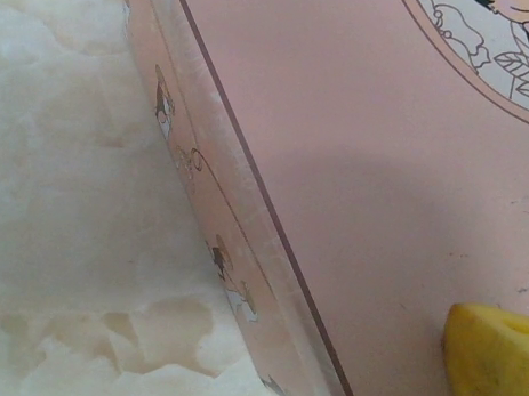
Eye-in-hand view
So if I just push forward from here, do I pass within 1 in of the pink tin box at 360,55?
No.

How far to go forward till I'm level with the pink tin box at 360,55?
38 mm.

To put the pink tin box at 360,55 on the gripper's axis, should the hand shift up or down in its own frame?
Up.

